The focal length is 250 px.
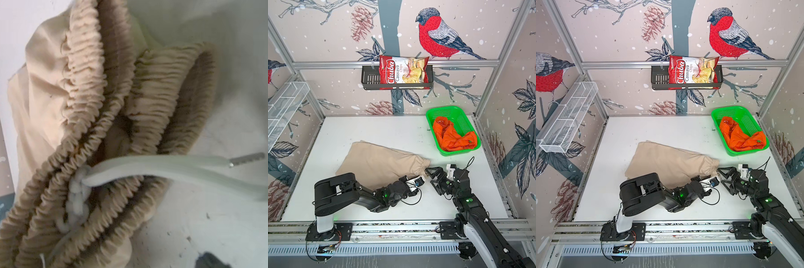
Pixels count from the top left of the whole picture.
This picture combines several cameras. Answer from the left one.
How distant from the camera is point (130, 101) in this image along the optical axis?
0.125 metres

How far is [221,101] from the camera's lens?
0.478 ft

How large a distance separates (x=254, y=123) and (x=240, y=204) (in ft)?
0.133

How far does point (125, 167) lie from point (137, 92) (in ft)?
0.119

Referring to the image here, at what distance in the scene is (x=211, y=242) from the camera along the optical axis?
0.554 feet

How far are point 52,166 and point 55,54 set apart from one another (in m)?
0.068

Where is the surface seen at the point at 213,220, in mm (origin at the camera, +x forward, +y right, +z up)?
(164, 43, -46)

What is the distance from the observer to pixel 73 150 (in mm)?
109

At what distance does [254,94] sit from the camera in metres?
0.132

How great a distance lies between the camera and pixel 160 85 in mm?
123

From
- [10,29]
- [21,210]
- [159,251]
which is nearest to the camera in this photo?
[21,210]

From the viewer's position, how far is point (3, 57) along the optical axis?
1.872 ft

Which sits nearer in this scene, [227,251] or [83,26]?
[83,26]

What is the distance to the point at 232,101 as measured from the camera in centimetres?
14.1

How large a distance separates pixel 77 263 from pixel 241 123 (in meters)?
0.100

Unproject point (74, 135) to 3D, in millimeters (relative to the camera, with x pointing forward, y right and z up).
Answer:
(108, -26, -1)

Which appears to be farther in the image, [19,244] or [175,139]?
[175,139]
